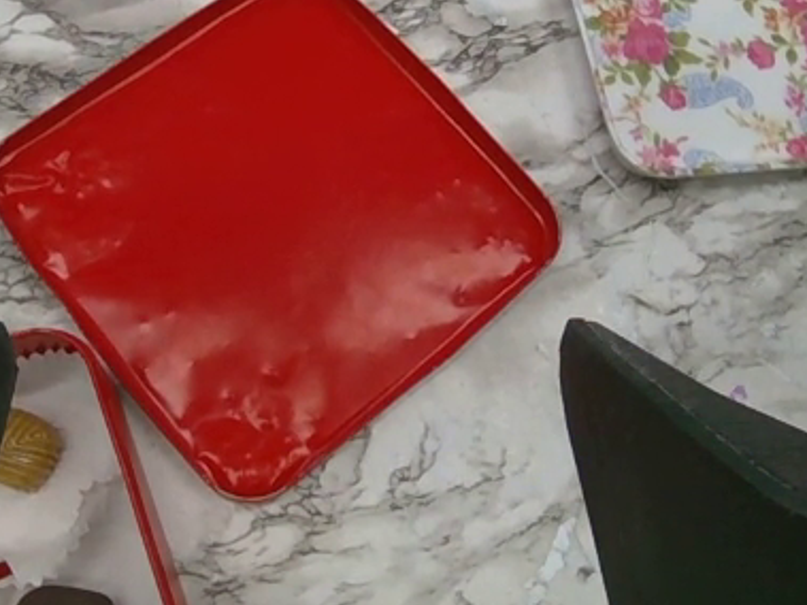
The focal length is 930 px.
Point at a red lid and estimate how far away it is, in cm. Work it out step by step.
Position in the image: (277, 222)
Edge pixels: (137, 51), (410, 384)
Apparent size = sqrt((410 - 137)**2 + (384 - 51)**2) = 431 px
Real size ~ 18.7 cm
Distance = focal length * real size / apparent size = 930 * 18.7 / 431 = 40.4 cm
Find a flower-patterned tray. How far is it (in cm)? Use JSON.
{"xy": [729, 64], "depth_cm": 44.1}
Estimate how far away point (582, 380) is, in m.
0.137
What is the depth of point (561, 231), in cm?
39.3
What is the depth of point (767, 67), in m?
0.443
